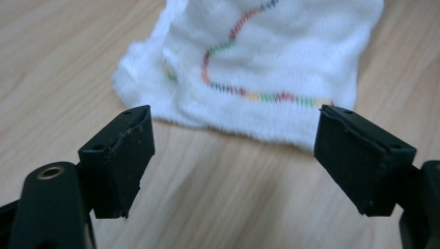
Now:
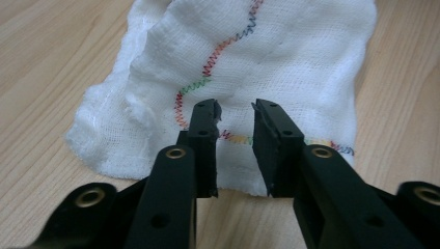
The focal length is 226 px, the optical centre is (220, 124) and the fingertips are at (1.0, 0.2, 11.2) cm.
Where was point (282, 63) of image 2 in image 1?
[296, 36]
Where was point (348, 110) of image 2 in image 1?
[350, 82]
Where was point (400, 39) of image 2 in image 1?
[405, 35]
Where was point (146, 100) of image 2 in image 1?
[179, 56]
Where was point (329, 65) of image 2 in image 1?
[336, 42]
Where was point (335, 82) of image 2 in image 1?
[340, 56]
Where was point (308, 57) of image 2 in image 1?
[319, 33]
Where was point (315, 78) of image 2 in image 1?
[323, 51]
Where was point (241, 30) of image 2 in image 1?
[265, 2]
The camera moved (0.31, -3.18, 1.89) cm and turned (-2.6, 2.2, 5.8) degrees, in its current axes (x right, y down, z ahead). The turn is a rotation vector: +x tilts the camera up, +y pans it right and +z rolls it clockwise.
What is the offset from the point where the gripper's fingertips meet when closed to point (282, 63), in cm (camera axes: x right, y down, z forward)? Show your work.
In image 1: (296, 36)
Lens distortion: small
With the camera's turn undone = (296, 36) rotated by (2.6, -2.2, -5.8) degrees = (278, 18)
Shift in y = 18 - 63 = -45 px
Pixels from centre = 18 - 124 = -106 px
Depth = (focal length * move down - pixels from centre * move ahead) / shift = (226 * (-3.18) - (-106) * 1.89) / (-45) = (-718.68 - (-200.34)) / (-45) = -518.34 / (-45) = 11.5 cm
Right of the camera = (x - centre x) * depth / focal length = (282 - 220) * 11.5 / 226 = 3.2 cm
Down from the camera = (y - centre y) * depth / focal length = (63 - 124) * 11.5 / 226 = -3.1 cm
From the fingertips = (right, down, depth) - fingertips = (3.2, -3.1, 11.5) - (1.0, 0.2, 11.2) = (2.2, -3.3, 0.3) cm
Between the fingers? no
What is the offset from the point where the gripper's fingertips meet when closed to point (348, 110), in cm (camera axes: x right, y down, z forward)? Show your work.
In image 1: (350, 82)
Lens distortion: small
With the camera's turn undone = (350, 82) rotated by (2.6, -2.2, -5.8) degrees = (335, 60)
Shift in y = 60 - 110 = -50 px
Pixels from centre = 60 - 124 = -64 px
Depth = (focal length * move down - pixels from centre * move ahead) / shift = (226 * (-3.18) - (-64) * 1.89) / (-50) = (-718.68 - (-120.96)) / (-50) = -597.72 / (-50) = 12.0 cm
Right of the camera = (x - centre x) * depth / focal length = (348 - 220) * 12.0 / 226 = 6.8 cm
Down from the camera = (y - centre y) * depth / focal length = (110 - 124) * 12.0 / 226 = -0.7 cm
From the fingertips = (right, down, depth) - fingertips = (6.8, -0.7, 12.0) - (1.0, 0.2, 11.2) = (5.8, -0.9, 0.8) cm
Between the fingers? no
